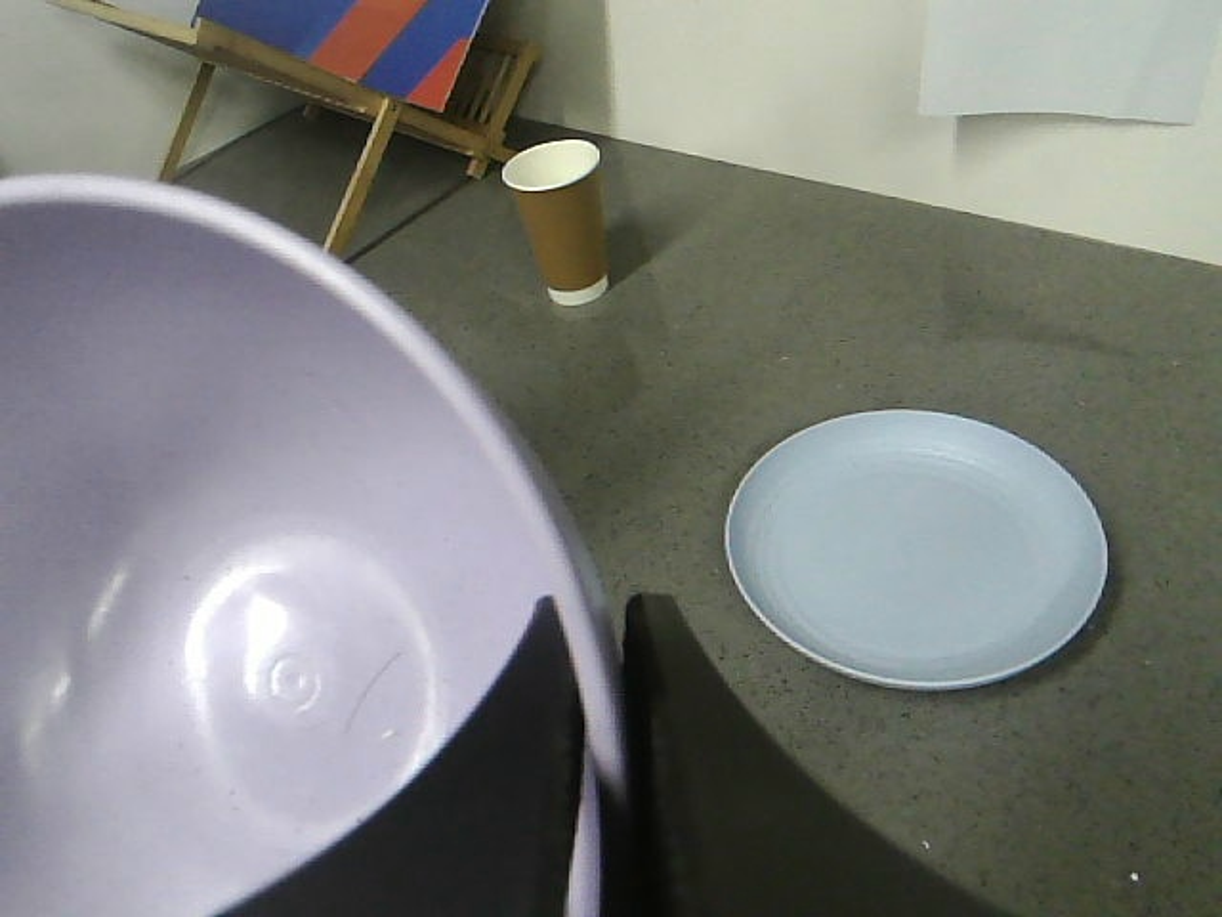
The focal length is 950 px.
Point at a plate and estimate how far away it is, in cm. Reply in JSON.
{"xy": [913, 549], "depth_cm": 59.5}
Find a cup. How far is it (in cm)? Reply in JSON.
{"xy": [554, 176], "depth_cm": 86.4}
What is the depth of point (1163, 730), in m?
0.488
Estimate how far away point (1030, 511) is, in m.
0.596
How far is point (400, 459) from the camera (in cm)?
15.1
